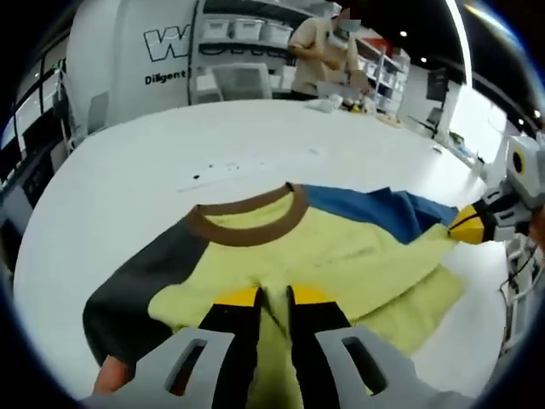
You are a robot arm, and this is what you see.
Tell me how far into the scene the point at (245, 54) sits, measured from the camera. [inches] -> 70.4in.
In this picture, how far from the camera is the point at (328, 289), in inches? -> 4.6in.
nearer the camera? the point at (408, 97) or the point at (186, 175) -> The point at (186, 175).
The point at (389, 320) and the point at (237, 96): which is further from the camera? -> The point at (237, 96).
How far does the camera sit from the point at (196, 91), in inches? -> 53.1in.
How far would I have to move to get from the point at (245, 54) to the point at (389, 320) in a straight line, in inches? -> 107.6in.
